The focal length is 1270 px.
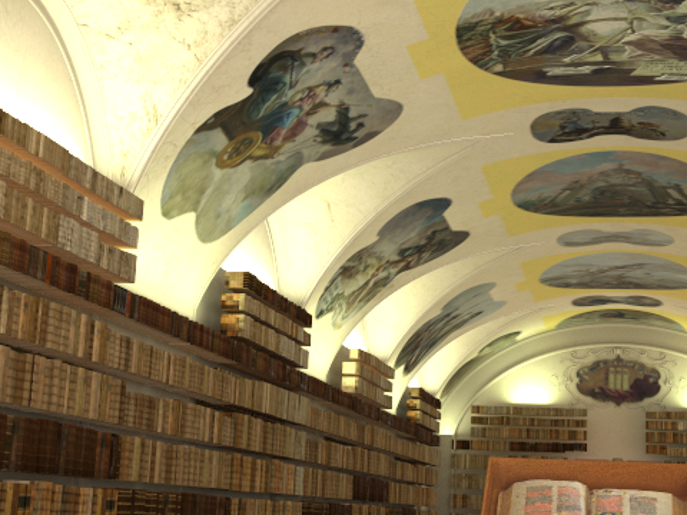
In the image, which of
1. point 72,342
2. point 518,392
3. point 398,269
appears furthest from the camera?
point 518,392

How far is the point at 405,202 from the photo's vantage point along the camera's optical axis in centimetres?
2102

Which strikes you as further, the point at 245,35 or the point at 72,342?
the point at 245,35

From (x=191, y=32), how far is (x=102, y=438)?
4.28 metres

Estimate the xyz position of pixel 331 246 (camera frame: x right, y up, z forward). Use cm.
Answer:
(-20, 18, 2123)

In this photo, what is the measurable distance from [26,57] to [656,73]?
8398 millimetres

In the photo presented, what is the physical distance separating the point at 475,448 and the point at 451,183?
17.6m

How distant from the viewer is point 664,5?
14.5 meters

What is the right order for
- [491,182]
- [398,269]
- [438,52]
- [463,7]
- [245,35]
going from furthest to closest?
1. [398,269]
2. [491,182]
3. [438,52]
4. [463,7]
5. [245,35]

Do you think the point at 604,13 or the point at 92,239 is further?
the point at 604,13

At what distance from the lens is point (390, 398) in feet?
93.3

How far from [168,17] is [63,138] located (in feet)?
5.53

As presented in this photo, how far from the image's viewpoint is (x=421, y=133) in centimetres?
1827

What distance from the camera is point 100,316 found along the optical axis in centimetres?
1416

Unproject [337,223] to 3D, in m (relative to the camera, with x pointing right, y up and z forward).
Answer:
(-0.11, 0.56, 20.98)

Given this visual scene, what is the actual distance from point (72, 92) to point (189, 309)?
429 cm

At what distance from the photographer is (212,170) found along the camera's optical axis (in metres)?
15.5

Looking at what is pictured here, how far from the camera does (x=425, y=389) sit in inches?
1448

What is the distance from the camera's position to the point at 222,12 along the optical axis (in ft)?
42.9

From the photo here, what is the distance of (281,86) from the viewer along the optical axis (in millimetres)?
14832

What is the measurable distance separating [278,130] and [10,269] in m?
5.52

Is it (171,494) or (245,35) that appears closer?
(245,35)

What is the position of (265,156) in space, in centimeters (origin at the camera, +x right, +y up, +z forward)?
(-100, 129, 1625)
